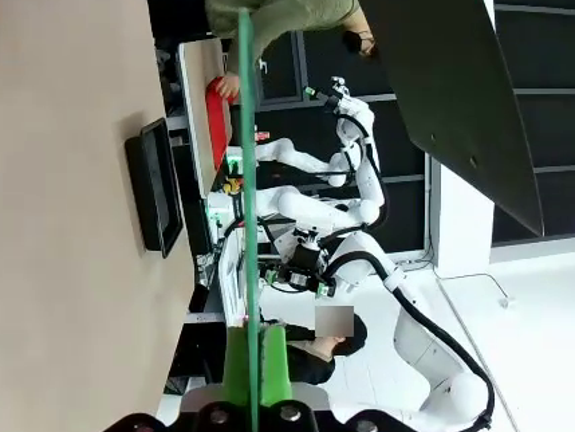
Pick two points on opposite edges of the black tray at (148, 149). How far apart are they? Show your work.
Physical size ≈ 18.8 cm
Edge pixels: (144, 128), (167, 255)
Size in pixels = √((167 − 144)² + (255 − 128)²) = 129 px
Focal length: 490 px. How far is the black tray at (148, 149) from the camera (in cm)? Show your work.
Distance = focal length × physical size / size in pixels = 490 × 18.8 / 129 = 71.4 cm
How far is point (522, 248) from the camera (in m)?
4.991
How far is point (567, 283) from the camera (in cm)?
437.4
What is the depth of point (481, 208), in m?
4.616
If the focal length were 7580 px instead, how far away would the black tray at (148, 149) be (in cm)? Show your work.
Distance = focal length × physical size / size in pixels = 7580 × 18.8 / 129 = 1104.7 cm
